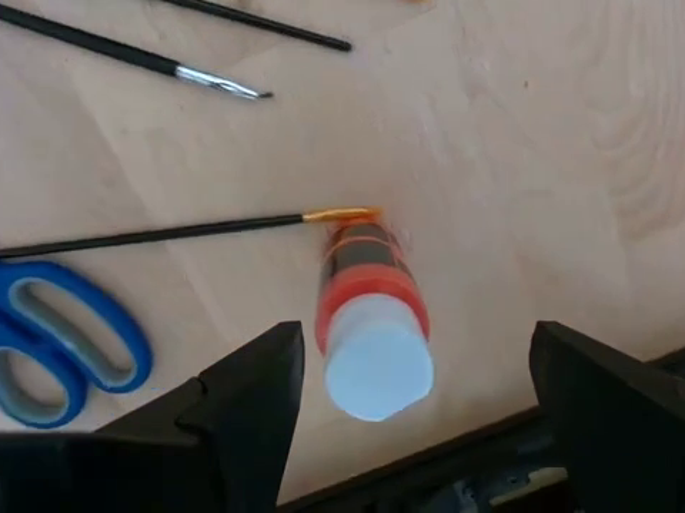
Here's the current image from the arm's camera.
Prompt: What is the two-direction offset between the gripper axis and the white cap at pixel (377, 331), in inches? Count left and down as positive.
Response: (+0.3, +0.0)

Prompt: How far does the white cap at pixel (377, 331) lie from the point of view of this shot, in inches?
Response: 4.3

